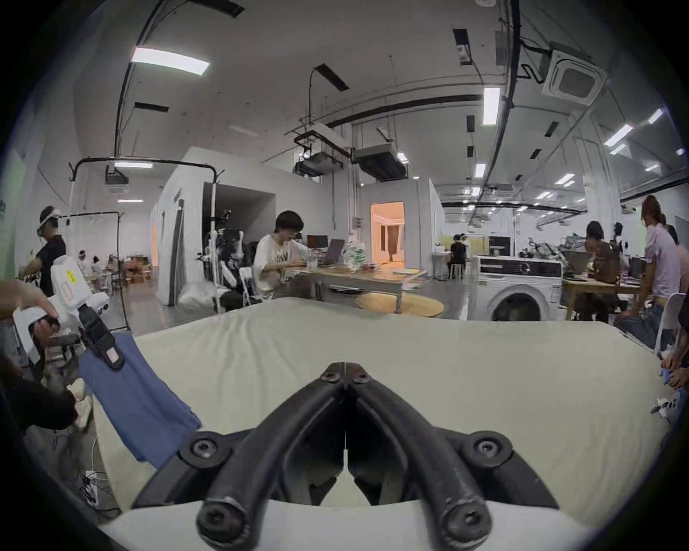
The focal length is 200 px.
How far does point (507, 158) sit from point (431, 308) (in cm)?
799.3

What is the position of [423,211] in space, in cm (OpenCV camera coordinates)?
(234.9, -192.9, 561.2)

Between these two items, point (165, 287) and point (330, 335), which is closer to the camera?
point (330, 335)

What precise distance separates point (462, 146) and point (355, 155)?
14.132 feet

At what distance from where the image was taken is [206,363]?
1.491 feet

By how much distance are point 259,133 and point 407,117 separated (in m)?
4.899

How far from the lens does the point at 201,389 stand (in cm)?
34.5

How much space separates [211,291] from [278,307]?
98.03 inches

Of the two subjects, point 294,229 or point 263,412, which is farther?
point 294,229

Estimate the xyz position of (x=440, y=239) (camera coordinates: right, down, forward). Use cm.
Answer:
(322.4, -123.7, 633.9)

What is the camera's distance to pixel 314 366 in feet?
1.644

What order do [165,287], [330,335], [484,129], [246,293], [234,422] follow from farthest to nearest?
[484,129] → [165,287] → [246,293] → [330,335] → [234,422]

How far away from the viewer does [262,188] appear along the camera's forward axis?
4.349 metres

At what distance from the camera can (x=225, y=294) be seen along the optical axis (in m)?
2.434

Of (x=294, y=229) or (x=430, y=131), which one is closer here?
(x=294, y=229)

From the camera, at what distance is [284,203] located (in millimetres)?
4920

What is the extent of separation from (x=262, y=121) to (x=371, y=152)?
11.954ft

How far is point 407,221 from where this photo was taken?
5871mm

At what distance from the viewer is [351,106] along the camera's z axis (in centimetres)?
392.6

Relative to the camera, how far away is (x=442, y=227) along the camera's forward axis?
6802mm

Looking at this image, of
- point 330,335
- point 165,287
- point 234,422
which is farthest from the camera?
point 165,287

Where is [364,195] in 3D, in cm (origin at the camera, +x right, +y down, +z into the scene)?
(64.2, -263.1, 636.2)

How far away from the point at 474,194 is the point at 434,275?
3.738 metres
